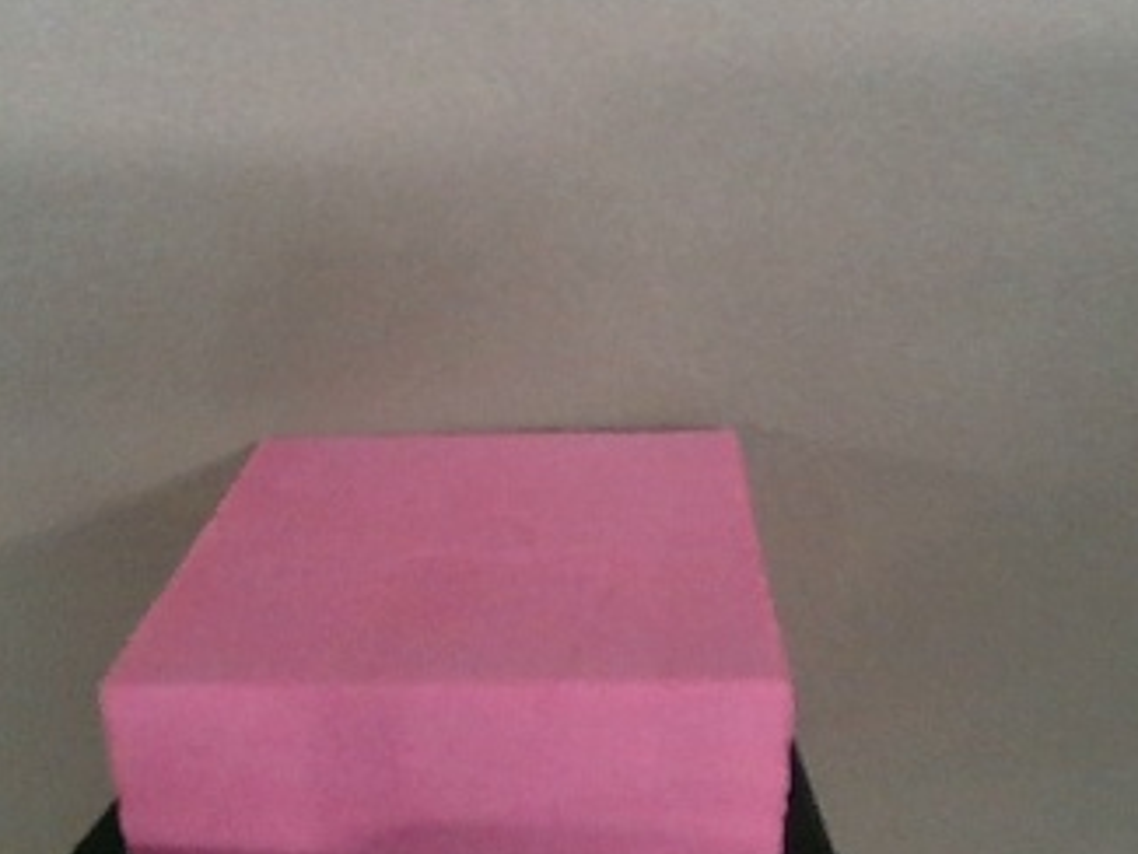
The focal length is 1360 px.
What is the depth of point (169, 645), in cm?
11.9
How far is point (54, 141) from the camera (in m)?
0.15
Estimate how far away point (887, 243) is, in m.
0.16
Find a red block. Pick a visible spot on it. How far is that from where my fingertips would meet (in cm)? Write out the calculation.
Where the fingertips would meet: pixel (479, 839), depth ~ 16.4 cm
Red block: pixel (449, 712), depth ~ 11.3 cm
Forward = object depth - fingertip depth = 11.3 - 16.4 = -5.1 cm
Right of the fingertips ~ 0.1 cm
Down from the fingertips ~ -3.0 cm
Straight-line distance = sqrt(forward**2 + right**2 + down**2) = sqrt((-5.1)**2 + 0.1**2 + (-3.0)**2) = 5.9 cm
